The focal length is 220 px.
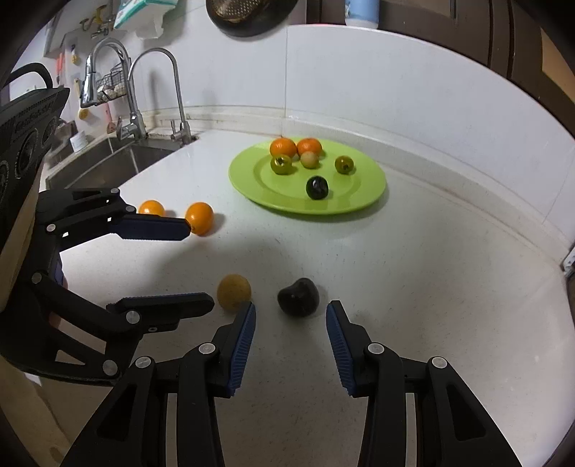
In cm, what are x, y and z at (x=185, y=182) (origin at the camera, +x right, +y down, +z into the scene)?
(-15.9, -9.9, 30.1)

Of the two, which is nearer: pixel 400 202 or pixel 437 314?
pixel 437 314

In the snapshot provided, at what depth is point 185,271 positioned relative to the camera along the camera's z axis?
0.632ft

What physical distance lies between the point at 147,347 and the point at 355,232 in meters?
0.230

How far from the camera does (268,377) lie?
0.134 metres

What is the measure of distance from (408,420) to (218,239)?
0.237m

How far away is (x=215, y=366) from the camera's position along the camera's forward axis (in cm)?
6.8

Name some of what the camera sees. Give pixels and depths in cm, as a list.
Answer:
- plate (363,201): 24.1 cm
- pale round fruit (310,159): 30.2 cm
- dark fruit (298,296): 15.3 cm

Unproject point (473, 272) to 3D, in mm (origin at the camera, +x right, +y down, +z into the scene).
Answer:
(218, 29, 197)

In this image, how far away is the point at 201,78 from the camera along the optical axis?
40.2cm

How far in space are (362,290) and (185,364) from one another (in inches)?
6.16

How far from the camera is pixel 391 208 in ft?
0.872

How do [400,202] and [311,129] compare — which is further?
[311,129]

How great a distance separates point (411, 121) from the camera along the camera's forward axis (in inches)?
11.21

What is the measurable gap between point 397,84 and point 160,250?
1.348ft

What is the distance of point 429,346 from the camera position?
0.478 feet

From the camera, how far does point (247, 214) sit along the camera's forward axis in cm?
24.8

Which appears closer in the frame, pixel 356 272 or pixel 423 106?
pixel 356 272
